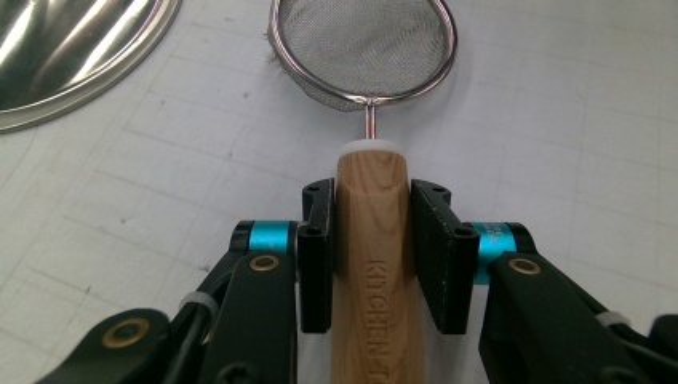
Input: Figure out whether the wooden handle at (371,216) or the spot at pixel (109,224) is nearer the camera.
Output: wooden handle at (371,216)
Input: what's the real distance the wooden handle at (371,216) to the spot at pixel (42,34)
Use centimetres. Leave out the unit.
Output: 17.5
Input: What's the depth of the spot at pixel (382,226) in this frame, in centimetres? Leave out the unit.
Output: 8.4
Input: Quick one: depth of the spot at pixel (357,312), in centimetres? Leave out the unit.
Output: 7.7
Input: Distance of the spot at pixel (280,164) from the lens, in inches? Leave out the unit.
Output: 5.0
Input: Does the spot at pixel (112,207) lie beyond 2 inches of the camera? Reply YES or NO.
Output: YES
